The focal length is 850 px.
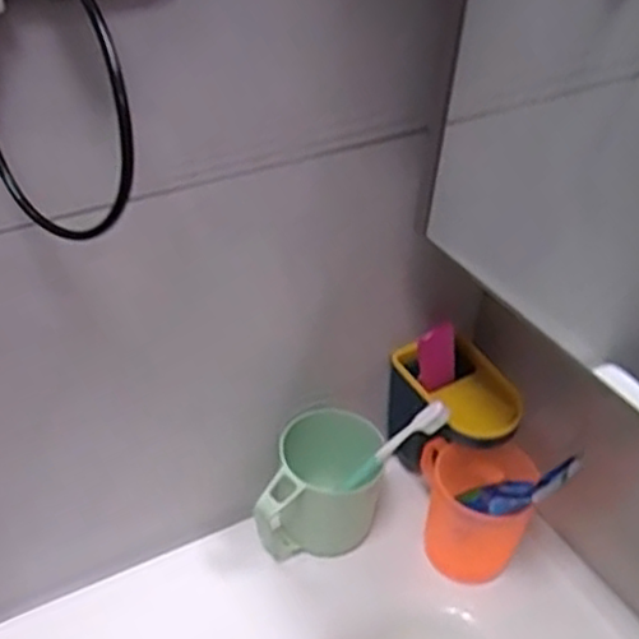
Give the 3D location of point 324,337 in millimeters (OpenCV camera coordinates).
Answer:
(4, 15, 691)

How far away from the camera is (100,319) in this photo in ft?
1.822

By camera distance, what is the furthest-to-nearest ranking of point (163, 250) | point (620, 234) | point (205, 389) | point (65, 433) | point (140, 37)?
1. point (620, 234)
2. point (205, 389)
3. point (65, 433)
4. point (163, 250)
5. point (140, 37)

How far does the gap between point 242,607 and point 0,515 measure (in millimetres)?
209

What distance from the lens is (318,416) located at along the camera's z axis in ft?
2.279

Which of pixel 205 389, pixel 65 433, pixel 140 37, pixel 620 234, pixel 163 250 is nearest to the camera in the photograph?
pixel 140 37

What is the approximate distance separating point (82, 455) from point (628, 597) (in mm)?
451

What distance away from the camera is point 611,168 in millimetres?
764

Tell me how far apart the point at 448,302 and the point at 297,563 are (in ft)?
0.825

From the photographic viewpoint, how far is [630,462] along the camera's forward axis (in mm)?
689

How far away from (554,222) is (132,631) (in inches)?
19.40

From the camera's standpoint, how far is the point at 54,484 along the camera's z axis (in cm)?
61.6

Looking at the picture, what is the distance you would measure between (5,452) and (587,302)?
590mm

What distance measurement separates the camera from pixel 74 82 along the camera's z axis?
1.473 ft

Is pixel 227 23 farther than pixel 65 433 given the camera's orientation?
No

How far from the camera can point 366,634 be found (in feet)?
2.223

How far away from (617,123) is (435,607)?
42.8 centimetres

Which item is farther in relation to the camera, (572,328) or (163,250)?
(572,328)

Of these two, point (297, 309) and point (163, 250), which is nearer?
point (163, 250)

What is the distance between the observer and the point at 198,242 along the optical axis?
0.561 metres

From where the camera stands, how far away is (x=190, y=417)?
0.666 m

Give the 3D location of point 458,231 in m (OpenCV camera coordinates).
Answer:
(0.106, -0.067, 0.664)

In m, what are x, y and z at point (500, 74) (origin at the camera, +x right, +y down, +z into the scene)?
(0.125, -0.169, 0.608)
